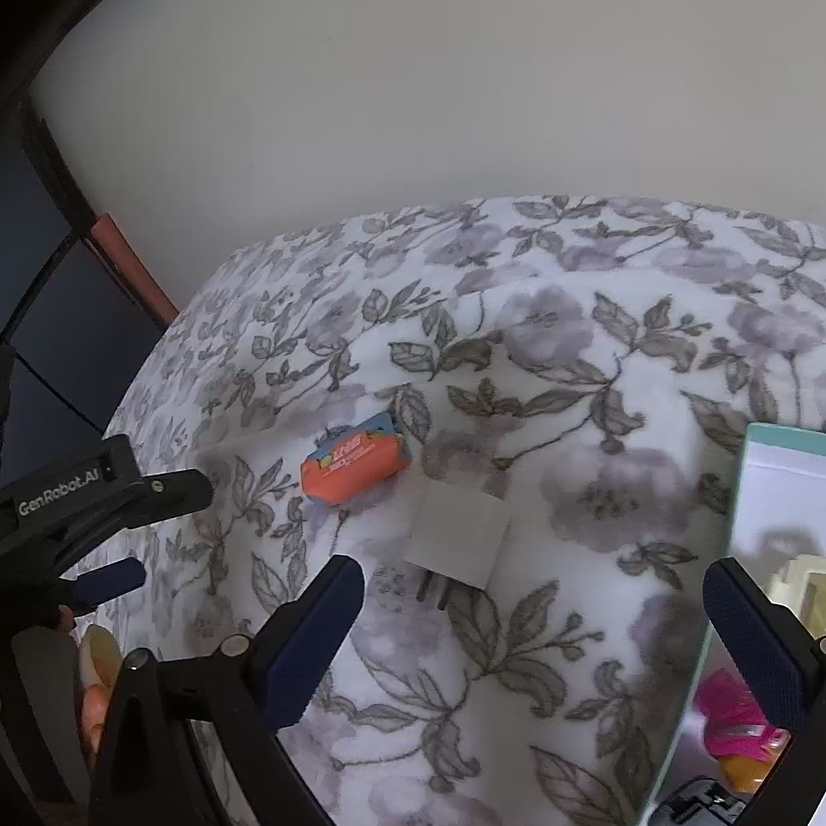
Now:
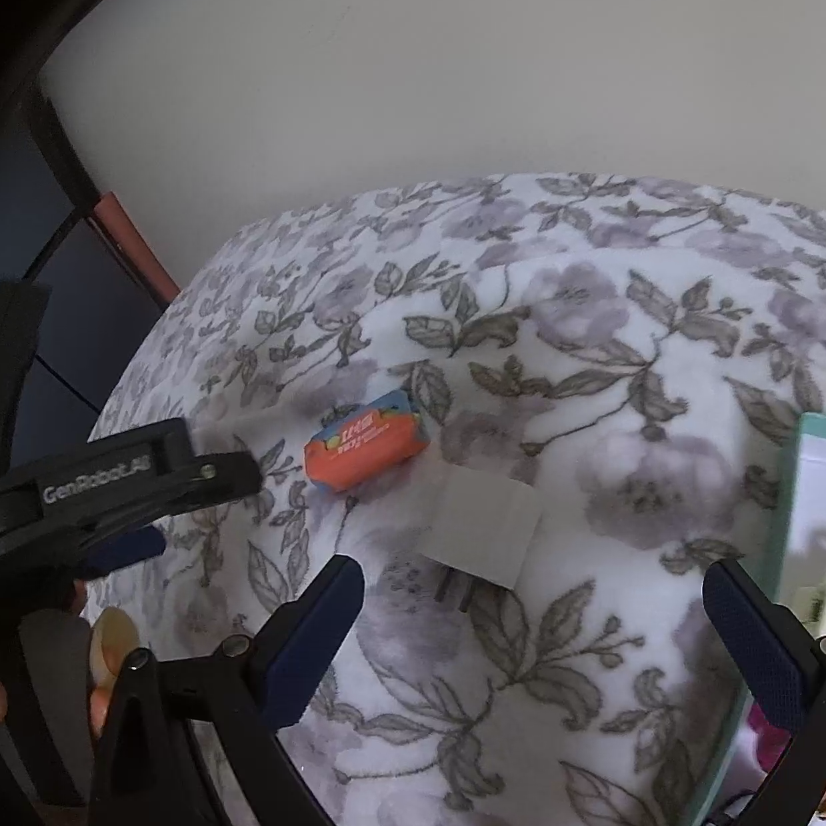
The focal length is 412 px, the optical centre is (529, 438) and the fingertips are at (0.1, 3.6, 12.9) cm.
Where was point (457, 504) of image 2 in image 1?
[435, 515]
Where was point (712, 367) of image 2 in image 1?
[670, 382]
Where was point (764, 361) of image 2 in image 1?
[720, 373]
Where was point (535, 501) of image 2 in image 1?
[505, 511]
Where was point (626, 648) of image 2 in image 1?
[586, 642]
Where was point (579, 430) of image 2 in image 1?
[545, 445]
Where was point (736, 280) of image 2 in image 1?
[698, 296]
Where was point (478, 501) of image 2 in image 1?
[452, 512]
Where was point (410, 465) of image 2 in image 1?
[394, 480]
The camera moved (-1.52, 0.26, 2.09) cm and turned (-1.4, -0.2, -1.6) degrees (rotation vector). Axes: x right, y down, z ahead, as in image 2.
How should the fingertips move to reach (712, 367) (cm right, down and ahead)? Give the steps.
In image 1: (670, 382)
Lens distortion: too large to triangulate
Depth ≈ 20.0 cm
Right of the camera ≈ 9.6 cm
Down from the camera ≈ -3.7 cm
From the fingertips = (right, down, depth) − fingertips = (9.6, -3.7, 20.0) − (0.1, 3.6, 12.9) = (9.5, -7.3, 7.1) cm
Between the fingers? no
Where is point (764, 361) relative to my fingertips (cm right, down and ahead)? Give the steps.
In image 1: (720, 373)
Lens distortion: too large to triangulate
Depth ≈ 19.4 cm
Right of the camera ≈ 12.7 cm
Down from the camera ≈ -4.2 cm
From the fingertips = (right, down, depth) − fingertips = (12.7, -4.2, 19.4) − (0.1, 3.6, 12.9) = (12.6, -7.8, 6.5) cm
Between the fingers? no
